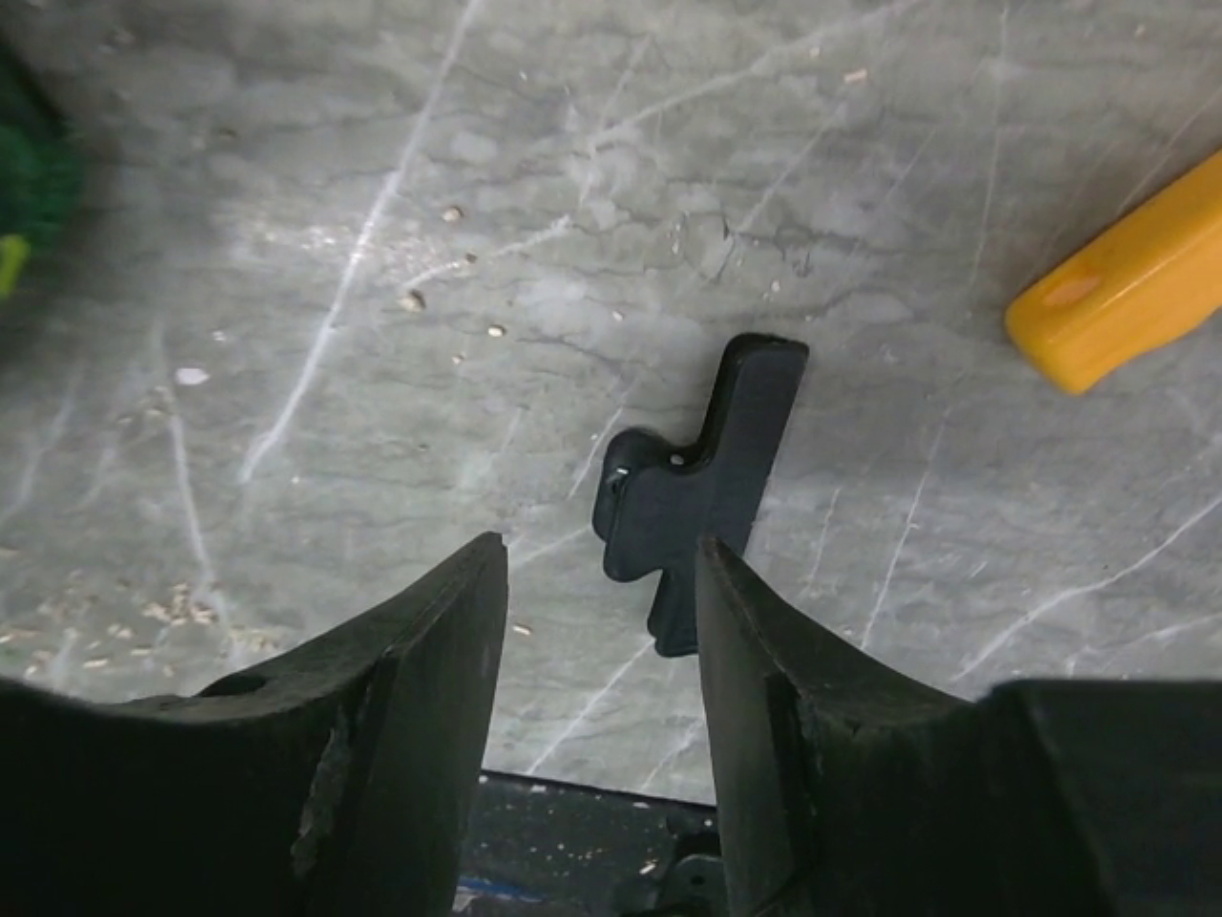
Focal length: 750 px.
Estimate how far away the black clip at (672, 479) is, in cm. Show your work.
True span ≈ 4.3 cm
Opposite edges: (606, 457), (756, 508)
Span in pixels = √((756 − 606)² + (508 − 457)²) = 158 px
Depth = focal length × true span / span in pixels = 750 × 4.3 / 158 = 20.4 cm
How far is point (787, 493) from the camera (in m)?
0.209
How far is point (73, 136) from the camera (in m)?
0.170
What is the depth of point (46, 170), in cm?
16.4
